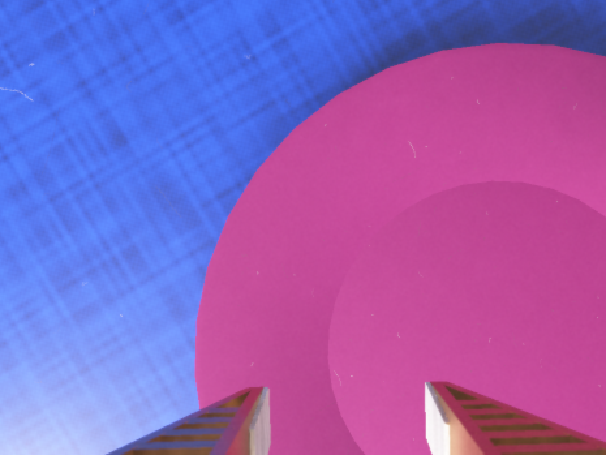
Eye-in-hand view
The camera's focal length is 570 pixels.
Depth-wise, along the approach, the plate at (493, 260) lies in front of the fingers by 0.098 m.
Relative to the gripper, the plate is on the right.
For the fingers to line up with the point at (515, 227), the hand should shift 0.073 m to the right.
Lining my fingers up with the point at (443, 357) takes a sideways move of 0.043 m to the right.
